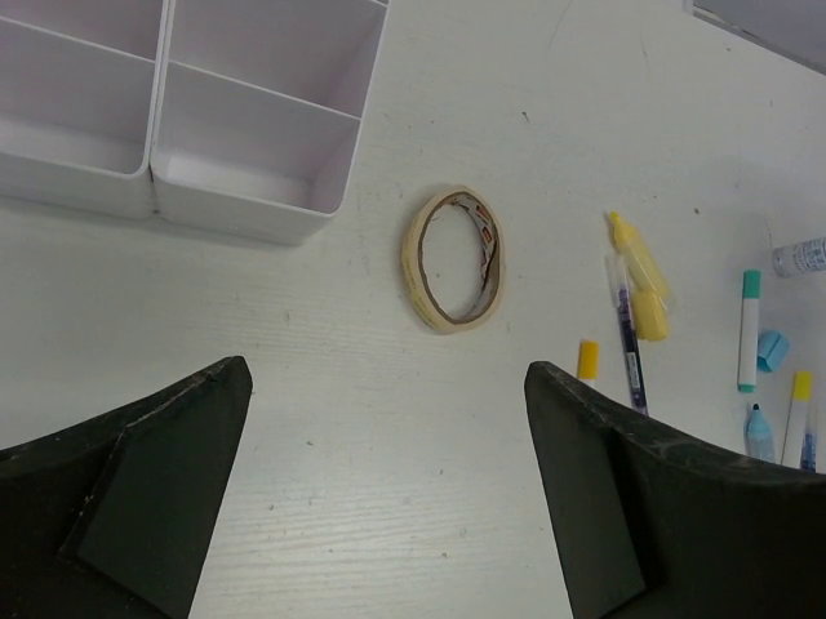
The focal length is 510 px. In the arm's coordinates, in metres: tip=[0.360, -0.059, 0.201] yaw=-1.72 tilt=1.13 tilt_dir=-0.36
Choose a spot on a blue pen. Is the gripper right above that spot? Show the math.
Blue pen: pixel (617, 270)
Where the gripper would land: (274, 394)
Offset right in the picture ~ 0.282 m
Offset up in the picture ~ 0.112 m
Picture right, in the arm's axes = (cos(yaw), sin(yaw)) = (cos(-1.72), sin(-1.72)) = (-0.149, -0.989)
Picture up, in the arm's axes = (-sin(yaw), cos(yaw)) = (0.989, -0.149)
Move = offset right * picture right + offset up * picture up = 0.282 * (-0.149, -0.989) + 0.112 * (0.989, -0.149) = (0.069, -0.296) m
New position = tip + move = (0.360, -0.059) + (0.069, -0.296) = (0.429, -0.355) m
Distance to move = sqrt(0.069**2 + (-0.296)**2) = 0.304 m
Lined up (within 0.02 m)? 0.304 >= 0.02, so no
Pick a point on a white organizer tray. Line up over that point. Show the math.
White organizer tray: pixel (245, 90)
Where the gripper would land: (274, 394)
Offset right in the picture ~ -0.038 m
Offset up in the picture ~ 0.139 m
Picture right, in the arm's axes = (cos(yaw), sin(yaw)) = (cos(-1.72), sin(-1.72)) = (-0.149, -0.989)
Picture up, in the arm's axes = (-sin(yaw), cos(yaw)) = (0.989, -0.149)
Move = offset right * picture right + offset up * picture up = -0.038 * (-0.149, -0.989) + 0.139 * (0.989, -0.149) = (0.143, 0.017) m
New position = tip + move = (0.360, -0.059) + (0.143, 0.017) = (0.503, -0.042) m
Distance to move = sqrt(0.143**2 + 0.017**2) = 0.144 m
Lined up before moving (within 0.02 m)? 0.144 >= 0.02, so no
